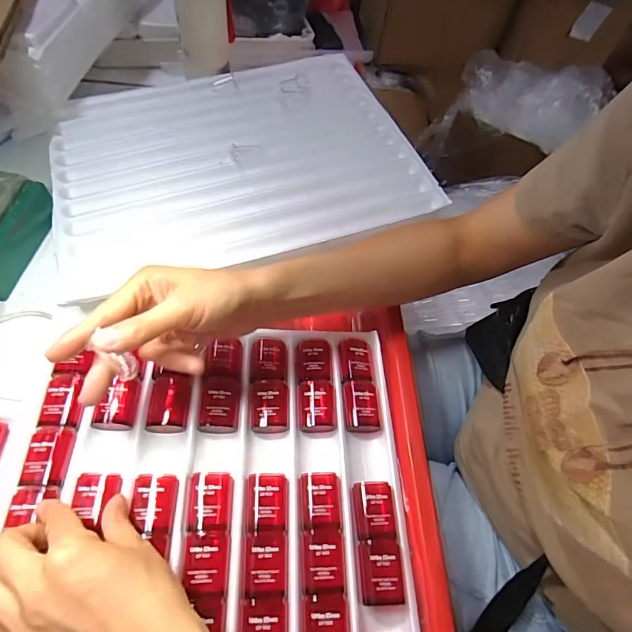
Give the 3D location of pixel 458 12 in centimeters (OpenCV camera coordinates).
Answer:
(43.9, -93.5, 128.8)

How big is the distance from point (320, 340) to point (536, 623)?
0.30 meters

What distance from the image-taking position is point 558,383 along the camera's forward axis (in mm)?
286

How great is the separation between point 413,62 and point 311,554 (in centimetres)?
156.7

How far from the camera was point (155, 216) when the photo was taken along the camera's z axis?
0.43 m

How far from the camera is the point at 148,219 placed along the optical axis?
0.42 meters

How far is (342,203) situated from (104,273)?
250 millimetres

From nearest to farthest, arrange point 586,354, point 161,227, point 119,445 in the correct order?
1. point 586,354
2. point 119,445
3. point 161,227

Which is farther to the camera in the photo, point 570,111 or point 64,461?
point 570,111

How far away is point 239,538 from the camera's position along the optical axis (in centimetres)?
30.8

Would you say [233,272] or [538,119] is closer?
[233,272]

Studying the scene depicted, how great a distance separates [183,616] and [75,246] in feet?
1.09

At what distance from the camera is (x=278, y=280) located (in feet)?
1.01

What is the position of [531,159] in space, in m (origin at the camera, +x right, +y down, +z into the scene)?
(0.542, -0.394, 1.050)

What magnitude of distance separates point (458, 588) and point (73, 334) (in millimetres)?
383

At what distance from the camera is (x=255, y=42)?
0.65 m

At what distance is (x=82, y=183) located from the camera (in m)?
0.44

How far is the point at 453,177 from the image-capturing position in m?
1.13

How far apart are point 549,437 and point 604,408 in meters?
0.06

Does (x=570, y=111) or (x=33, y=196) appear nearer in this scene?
(x=33, y=196)

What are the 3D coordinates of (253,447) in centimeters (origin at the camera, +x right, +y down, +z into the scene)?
(-5.3, 11.1, 35.4)

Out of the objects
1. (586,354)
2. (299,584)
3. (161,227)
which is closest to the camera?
(586,354)

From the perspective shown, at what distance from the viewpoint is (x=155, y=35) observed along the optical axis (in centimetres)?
61.8
